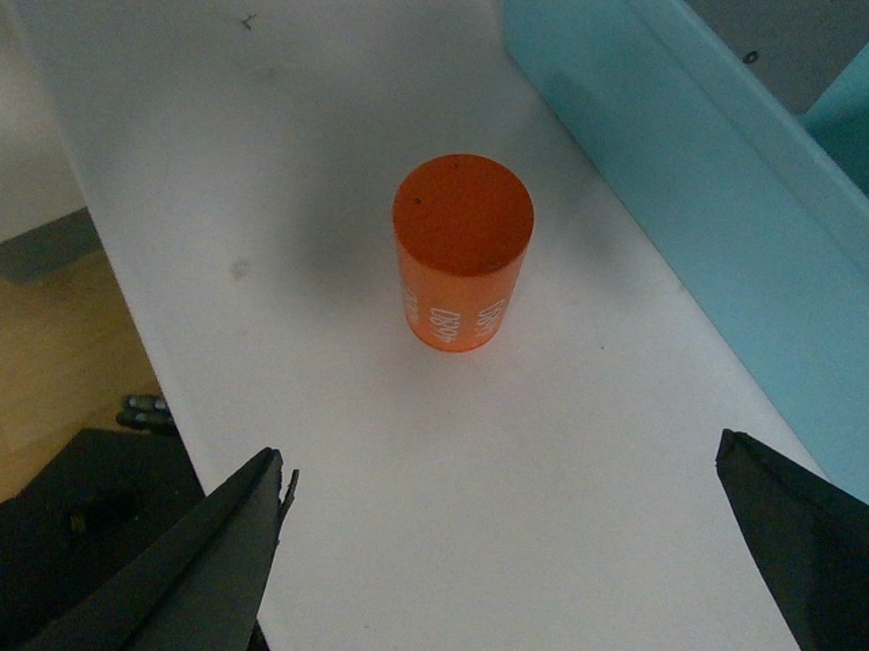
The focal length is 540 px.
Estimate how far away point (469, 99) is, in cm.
29.4
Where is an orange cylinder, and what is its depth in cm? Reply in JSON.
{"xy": [463, 210], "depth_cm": 17.1}
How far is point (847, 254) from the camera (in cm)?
15.8
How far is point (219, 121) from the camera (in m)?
0.284
